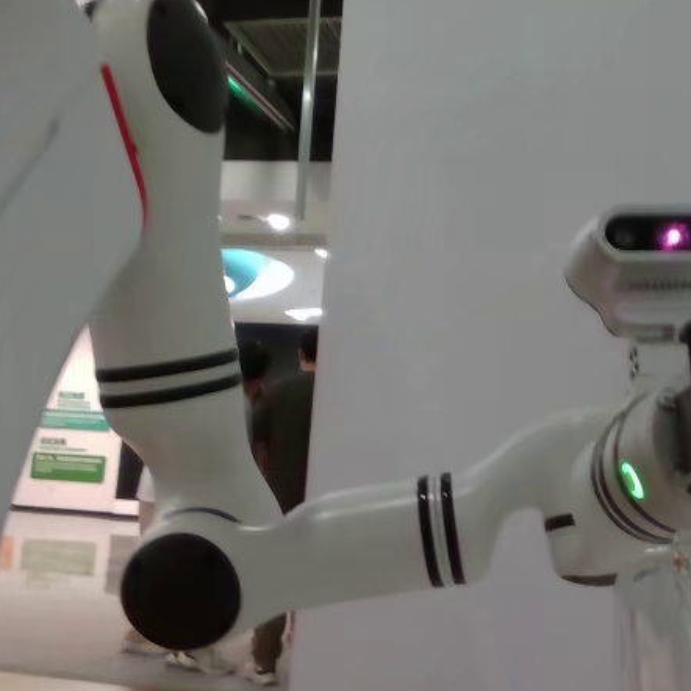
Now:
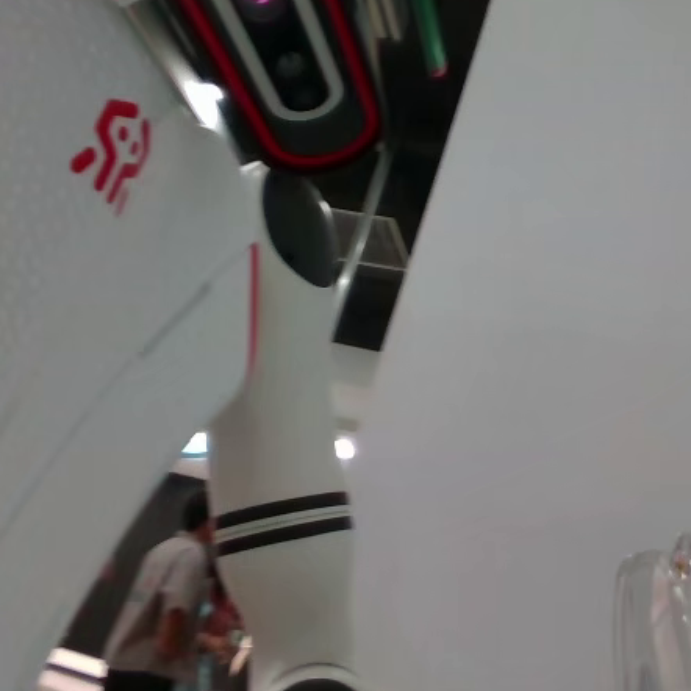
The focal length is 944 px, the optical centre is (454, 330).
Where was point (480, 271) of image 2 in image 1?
[413, 51]
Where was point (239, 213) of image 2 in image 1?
[69, 33]
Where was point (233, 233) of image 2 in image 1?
[68, 58]
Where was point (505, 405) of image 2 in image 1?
[467, 189]
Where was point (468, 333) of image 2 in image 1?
[414, 122]
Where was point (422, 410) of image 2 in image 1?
[384, 212]
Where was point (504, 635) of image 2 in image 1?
[507, 413]
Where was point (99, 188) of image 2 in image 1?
out of view
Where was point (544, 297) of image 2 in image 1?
[486, 65]
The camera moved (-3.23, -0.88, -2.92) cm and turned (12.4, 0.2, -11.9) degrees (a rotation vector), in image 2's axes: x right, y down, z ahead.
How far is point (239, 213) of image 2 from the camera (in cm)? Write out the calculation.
Match in image 1: (69, 33)
Lens distortion: small
Without the rotation = (69, 33) rotated by (-12.4, -0.2, 11.9) degrees = (130, 176)
Disparity in x = 130 − 239 = -109 px
Pixels from centre = 130 − 454 = -324 px
Depth = (focal length × move right − pixels from centre × move ahead) / disparity = (944 × (-3.23) − (-324) × (-2.92)) / (-109) = (-3049.12 − 946.08) / (-109) = -3995.2 / (-109) = 36.7 cm
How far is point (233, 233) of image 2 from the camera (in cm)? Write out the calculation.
Match in image 1: (68, 58)
Lens distortion: small
Without the rotation = (68, 58) rotated by (-12.4, -0.2, 11.9) degrees = (123, 198)
Disparity in x = 123 − 233 = -110 px
Pixels from centre = 123 − 454 = -331 px
Depth = (focal length × move right − pixels from centre × move ahead) / disparity = (944 × (-3.23) − (-331) × (-2.92)) / (-110) = (-3049.12 − 966.52) / (-110) = -4015.64 / (-110) = 36.5 cm
